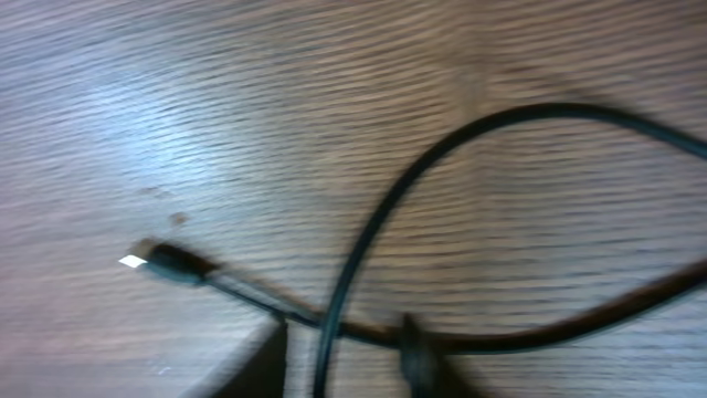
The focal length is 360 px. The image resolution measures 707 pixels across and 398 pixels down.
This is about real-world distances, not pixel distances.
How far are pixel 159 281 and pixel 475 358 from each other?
0.113 metres

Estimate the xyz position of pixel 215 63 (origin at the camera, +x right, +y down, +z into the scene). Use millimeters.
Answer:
(-41, -41, 109)

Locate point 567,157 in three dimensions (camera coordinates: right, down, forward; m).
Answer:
(0.059, -0.011, 0.096)

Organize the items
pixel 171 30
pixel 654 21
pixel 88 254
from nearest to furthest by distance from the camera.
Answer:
pixel 654 21, pixel 171 30, pixel 88 254

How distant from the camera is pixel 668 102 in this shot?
0.292 feet

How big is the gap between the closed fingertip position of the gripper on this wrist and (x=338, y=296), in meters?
0.023

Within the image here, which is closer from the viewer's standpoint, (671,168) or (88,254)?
(671,168)

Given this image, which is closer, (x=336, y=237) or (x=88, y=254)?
(x=336, y=237)

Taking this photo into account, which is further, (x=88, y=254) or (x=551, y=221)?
(x=88, y=254)

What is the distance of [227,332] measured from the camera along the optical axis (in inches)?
5.10

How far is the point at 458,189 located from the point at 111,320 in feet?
0.457

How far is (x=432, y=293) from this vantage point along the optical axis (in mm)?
112

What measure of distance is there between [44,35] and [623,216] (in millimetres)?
187

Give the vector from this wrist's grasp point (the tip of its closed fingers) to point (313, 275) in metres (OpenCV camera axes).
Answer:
(-0.012, -0.009, 0.023)

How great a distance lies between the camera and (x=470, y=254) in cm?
10.7

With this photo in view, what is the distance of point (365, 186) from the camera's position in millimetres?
108

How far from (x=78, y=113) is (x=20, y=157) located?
0.033m

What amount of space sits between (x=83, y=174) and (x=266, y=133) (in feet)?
0.238

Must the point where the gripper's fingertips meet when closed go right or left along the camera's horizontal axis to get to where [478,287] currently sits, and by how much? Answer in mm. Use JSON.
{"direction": "right", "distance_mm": 39}

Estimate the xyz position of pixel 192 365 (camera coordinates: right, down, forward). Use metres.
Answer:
(-0.060, 0.064, 0.136)

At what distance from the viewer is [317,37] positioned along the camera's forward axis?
10.2 centimetres

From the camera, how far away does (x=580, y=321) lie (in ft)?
0.344

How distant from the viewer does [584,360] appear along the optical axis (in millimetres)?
107

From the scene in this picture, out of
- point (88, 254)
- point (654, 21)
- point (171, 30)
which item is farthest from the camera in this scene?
point (88, 254)

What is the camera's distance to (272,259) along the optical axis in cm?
12.0

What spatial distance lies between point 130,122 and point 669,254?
0.547 feet

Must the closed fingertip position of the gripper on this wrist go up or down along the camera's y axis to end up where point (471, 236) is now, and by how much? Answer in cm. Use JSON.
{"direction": "up", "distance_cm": 2.4}
